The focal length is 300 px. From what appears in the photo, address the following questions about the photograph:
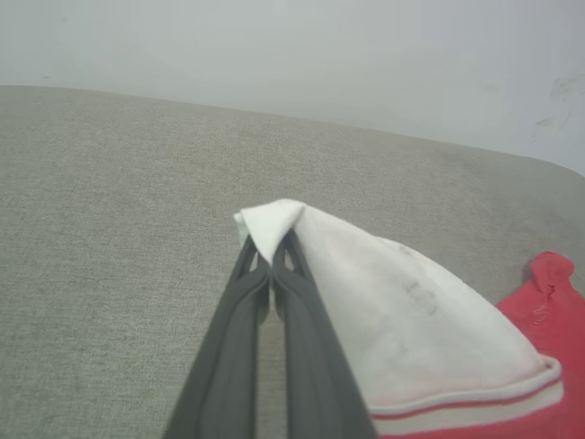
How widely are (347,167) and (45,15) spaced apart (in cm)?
60.0

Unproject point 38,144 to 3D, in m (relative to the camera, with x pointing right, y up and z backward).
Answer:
(-0.267, 0.079, -0.299)

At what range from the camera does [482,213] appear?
0.360m

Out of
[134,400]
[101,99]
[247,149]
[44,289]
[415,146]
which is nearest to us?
[134,400]

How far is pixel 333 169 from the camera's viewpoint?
1.200 ft

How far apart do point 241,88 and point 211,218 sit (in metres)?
0.424

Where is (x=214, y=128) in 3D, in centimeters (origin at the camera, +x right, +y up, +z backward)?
(-10.3, 12.1, -39.1)

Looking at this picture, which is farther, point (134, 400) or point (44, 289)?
point (44, 289)

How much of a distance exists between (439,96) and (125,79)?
66.2 cm

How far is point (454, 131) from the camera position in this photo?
0.721 metres

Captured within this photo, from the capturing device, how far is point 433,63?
0.603 metres

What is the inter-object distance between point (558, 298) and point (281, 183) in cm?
29.0

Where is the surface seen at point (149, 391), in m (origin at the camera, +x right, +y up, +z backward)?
(-0.084, -0.101, -0.174)

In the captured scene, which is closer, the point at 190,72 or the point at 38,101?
the point at 38,101

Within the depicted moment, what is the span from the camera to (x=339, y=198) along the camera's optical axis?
32.5 cm

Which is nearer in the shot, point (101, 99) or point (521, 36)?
point (101, 99)

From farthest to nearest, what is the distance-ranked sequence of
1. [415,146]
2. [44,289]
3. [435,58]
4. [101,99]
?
[435,58] → [415,146] → [101,99] → [44,289]

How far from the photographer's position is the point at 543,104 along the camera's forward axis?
696 mm

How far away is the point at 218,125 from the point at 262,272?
1.186 feet

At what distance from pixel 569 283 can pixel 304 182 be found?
0.287 metres

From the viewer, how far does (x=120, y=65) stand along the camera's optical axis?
0.553 m

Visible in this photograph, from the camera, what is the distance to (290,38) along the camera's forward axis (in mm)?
542

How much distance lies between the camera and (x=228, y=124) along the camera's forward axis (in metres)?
0.407
